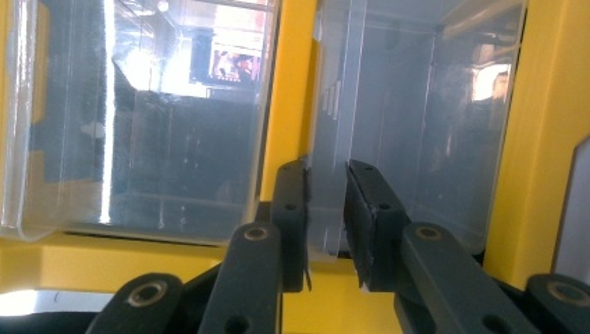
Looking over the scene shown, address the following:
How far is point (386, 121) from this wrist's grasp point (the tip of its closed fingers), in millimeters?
39

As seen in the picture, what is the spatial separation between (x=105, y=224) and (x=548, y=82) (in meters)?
0.161

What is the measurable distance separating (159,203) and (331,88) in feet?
0.240

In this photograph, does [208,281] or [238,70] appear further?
[238,70]

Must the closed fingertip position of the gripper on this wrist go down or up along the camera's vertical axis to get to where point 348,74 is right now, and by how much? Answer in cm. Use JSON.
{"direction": "up", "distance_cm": 3.6}

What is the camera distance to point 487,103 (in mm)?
112

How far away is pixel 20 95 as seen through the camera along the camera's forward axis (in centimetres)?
8.5

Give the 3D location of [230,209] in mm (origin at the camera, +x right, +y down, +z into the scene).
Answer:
(-24, 16, 111)

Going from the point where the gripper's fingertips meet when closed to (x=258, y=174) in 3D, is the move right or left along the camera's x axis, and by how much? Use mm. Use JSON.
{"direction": "left", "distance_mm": 23}

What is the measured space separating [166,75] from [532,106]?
5.27 inches

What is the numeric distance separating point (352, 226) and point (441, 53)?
0.083 meters

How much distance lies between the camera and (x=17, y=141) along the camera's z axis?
85 mm

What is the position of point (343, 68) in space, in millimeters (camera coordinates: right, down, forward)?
(15, -30, 92)

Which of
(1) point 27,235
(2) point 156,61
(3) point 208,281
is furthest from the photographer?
(2) point 156,61

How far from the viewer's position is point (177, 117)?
0.356 ft

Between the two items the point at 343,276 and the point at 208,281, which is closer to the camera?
the point at 208,281

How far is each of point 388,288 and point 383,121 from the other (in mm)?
70

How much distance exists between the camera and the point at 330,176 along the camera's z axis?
95mm

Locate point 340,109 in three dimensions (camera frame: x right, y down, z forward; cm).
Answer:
(1.4, -1.8, 9.3)

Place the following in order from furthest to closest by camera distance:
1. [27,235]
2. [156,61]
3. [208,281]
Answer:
[156,61]
[27,235]
[208,281]

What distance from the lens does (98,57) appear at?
0.335 feet

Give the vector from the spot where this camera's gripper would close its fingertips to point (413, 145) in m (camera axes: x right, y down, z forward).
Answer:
(0.039, -0.016, 0.010)

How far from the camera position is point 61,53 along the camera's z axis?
9.5cm

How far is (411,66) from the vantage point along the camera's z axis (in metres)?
0.122

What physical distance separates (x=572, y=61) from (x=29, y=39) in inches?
6.91

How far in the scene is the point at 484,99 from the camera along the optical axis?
0.369 ft
